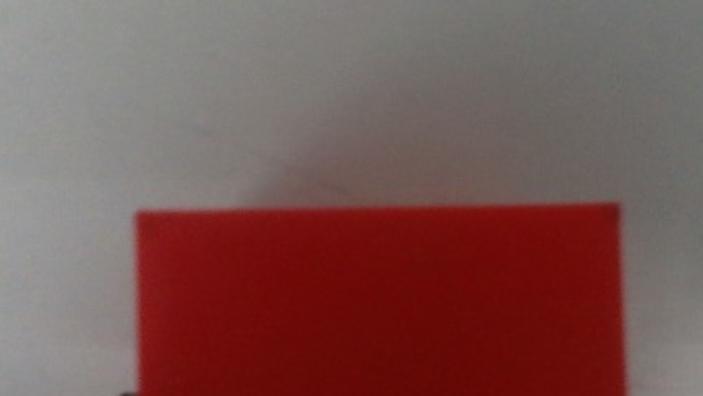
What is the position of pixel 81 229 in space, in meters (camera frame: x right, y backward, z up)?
(-0.041, -0.142, -0.005)

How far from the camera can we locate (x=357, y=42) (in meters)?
0.15

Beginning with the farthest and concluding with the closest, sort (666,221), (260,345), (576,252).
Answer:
(666,221) → (576,252) → (260,345)

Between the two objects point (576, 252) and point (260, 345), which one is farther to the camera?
point (576, 252)

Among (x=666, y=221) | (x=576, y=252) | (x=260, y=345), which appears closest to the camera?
(x=260, y=345)

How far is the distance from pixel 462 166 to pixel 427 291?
1.84 inches

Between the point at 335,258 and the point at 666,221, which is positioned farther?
the point at 666,221

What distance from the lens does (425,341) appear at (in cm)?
10.1

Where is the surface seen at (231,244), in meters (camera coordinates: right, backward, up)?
(-0.013, -0.101, -0.005)

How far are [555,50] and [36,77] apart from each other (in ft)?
0.27

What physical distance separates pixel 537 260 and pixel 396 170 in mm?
45

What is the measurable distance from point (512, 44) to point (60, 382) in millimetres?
86

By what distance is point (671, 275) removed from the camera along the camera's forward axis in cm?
14.3

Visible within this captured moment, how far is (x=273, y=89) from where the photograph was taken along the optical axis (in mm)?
145

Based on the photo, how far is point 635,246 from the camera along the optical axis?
144 mm

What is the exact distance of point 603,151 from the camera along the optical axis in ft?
0.48

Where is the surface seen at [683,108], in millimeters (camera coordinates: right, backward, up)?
(53, -147, 14)

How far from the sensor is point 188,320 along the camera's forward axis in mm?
101

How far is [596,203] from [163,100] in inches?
2.72

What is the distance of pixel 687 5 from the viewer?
14.9cm

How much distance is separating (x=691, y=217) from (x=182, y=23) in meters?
0.09

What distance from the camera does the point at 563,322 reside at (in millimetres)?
103
